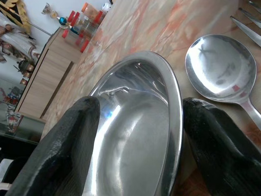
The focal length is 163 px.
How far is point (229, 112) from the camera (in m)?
0.10
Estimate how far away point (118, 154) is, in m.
0.17
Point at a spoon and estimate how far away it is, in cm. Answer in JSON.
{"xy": [220, 69], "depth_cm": 10.6}
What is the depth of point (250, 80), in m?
0.10
